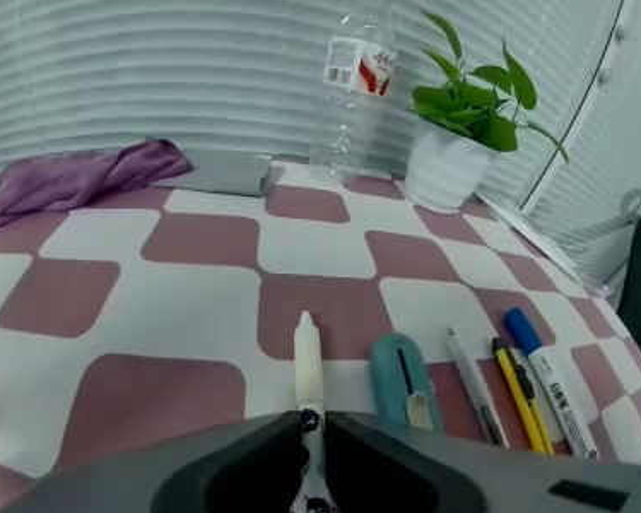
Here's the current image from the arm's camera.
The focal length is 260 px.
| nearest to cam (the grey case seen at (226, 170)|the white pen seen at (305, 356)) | white pen |
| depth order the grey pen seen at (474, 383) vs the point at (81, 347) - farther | grey pen seen at (474, 383) |
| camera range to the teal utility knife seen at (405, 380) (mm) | 117 |
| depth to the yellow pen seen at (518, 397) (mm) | 127 |
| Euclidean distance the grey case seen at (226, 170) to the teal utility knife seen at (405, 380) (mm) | 275 |
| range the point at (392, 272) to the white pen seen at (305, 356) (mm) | 113 |
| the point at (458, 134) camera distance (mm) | 247 |
